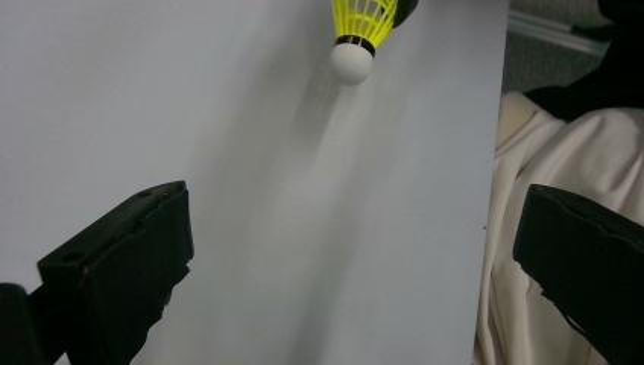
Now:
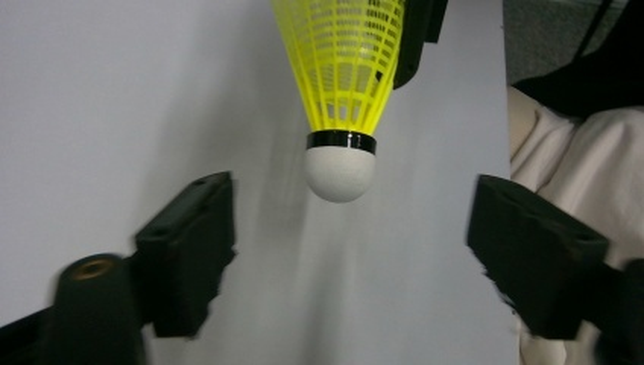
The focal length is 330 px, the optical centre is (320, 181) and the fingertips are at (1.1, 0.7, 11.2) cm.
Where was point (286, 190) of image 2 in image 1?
[316, 107]
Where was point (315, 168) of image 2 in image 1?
[335, 55]
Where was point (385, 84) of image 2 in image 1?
[385, 16]
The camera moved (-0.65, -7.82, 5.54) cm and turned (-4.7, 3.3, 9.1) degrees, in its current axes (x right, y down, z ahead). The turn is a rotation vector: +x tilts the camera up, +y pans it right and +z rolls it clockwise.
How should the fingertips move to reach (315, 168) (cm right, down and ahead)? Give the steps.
Match in image 1: (335, 55)
Lens distortion: small
Without the rotation = (335, 55) rotated by (4.7, -3.3, -9.1) degrees = (293, 24)
Disparity in y = 24 - 168 = -144 px
Pixels from centre = 24 - 181 = -157 px
Depth = (focal length × move down - pixels from centre × move ahead) / disparity = (330 × (-7.82) - (-157) × 5.54) / (-144) = (-2580.6 - (-869.78)) / (-144) = -1710.82 / (-144) = 11.9 cm
Right of the camera = (x - centre x) × depth / focal length = (315 - 320) × 11.9 / 330 = -0.2 cm
Down from the camera = (y - centre y) × depth / focal length = (168 - 181) × 11.9 / 330 = -0.5 cm
Offset = (right, down, depth) - fingertips = (-0.2, -0.5, 11.9) - (1.1, 0.7, 11.2) = (-1.3, -1.2, 0.7) cm
Between the fingers? maybe
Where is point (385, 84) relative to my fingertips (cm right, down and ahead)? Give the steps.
Match in image 1: (385, 16)
Lens distortion: small
Without the rotation = (385, 16) rotated by (4.7, -3.3, -9.1) degrees = (338, -25)
Disparity in y = -25 - 84 = -109 px
Pixels from centre = -25 - 181 = -206 px
Depth = (focal length × move down - pixels from centre × move ahead) / disparity = (330 × (-7.82) - (-206) × 5.54) / (-109) = (-2580.6 - (-1141.24)) / (-109) = -1439.36 / (-109) = 13.2 cm
Right of the camera = (x - centre x) × depth / focal length = (385 - 320) × 13.2 / 330 = 2.6 cm
Down from the camera = (y - centre y) × depth / focal length = (84 - 181) × 13.2 / 330 = -3.9 cm
Offset = (right, down, depth) - fingertips = (2.6, -3.9, 13.2) - (1.1, 0.7, 11.2) = (1.5, -4.6, 2.0) cm
Between the fingers? no
